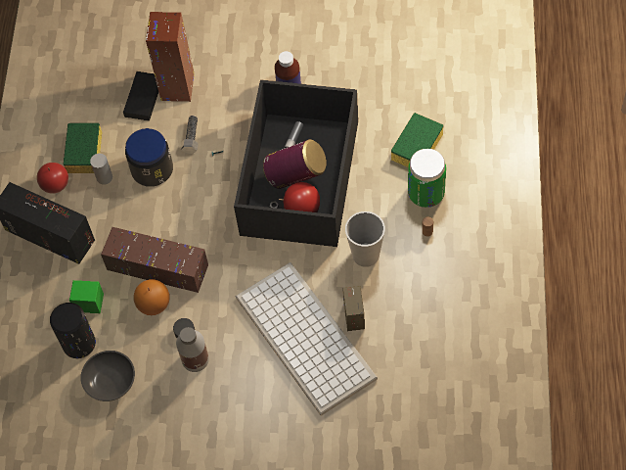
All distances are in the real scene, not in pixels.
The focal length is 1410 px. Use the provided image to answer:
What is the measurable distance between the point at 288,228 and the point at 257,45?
49.5cm

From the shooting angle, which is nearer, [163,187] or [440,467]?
[440,467]

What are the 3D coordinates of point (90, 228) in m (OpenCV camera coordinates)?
(-0.444, -0.013, 2.819)

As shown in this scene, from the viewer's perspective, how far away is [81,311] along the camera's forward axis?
8.703 feet

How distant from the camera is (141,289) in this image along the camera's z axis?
2.735 metres

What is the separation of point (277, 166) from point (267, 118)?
0.643 feet

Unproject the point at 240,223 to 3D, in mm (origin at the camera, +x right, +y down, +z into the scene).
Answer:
(-145, -22, 2805)

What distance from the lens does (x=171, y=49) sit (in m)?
2.849

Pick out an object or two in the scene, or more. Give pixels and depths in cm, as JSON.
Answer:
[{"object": "bowl", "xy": [108, 375], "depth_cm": 271.6}, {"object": "box", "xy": [170, 56], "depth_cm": 287.0}]

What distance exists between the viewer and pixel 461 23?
3.075 meters

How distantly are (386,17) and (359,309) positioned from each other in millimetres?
747

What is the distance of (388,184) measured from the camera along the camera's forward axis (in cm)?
289.1

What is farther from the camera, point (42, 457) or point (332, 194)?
point (332, 194)

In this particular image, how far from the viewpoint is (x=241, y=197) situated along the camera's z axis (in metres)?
2.779

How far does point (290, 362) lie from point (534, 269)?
1.697ft

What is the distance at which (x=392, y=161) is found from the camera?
9.572 feet

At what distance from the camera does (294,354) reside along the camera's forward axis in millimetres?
2706

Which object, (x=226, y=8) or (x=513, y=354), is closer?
(x=513, y=354)
